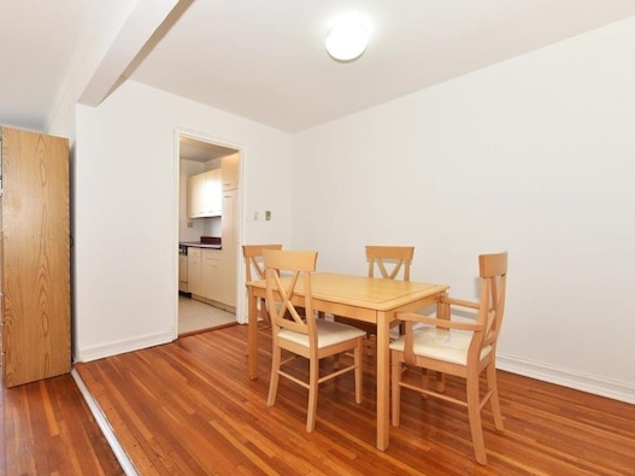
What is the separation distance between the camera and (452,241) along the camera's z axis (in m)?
2.89

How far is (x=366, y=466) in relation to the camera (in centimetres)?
150

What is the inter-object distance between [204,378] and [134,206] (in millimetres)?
1656

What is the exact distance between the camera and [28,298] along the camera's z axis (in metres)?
2.34

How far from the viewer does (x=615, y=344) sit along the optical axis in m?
2.21

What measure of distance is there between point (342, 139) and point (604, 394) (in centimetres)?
314

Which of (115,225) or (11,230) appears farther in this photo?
(115,225)

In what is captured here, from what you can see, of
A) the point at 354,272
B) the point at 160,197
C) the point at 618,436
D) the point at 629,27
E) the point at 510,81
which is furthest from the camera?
the point at 354,272

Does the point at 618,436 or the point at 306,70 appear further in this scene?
the point at 306,70

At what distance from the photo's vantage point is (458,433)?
69.7 inches

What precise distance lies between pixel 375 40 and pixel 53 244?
2888 millimetres

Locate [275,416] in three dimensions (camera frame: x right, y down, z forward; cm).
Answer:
(-26, 107, 190)

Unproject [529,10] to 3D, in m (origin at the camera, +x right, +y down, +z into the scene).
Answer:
(1.29, -1.39, 2.05)

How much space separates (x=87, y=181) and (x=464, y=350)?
301 cm

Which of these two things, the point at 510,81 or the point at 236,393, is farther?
the point at 510,81

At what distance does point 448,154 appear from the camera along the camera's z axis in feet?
9.56

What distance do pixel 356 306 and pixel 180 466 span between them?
1.14 metres

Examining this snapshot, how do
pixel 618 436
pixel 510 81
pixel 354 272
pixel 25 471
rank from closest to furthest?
pixel 25 471 < pixel 618 436 < pixel 510 81 < pixel 354 272

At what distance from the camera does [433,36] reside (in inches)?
90.4

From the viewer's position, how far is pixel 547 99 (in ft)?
7.99

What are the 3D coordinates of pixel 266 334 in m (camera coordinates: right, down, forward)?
(-0.54, 1.01, 3.34)

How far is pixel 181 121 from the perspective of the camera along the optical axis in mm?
3196

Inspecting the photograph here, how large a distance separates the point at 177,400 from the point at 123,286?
130cm
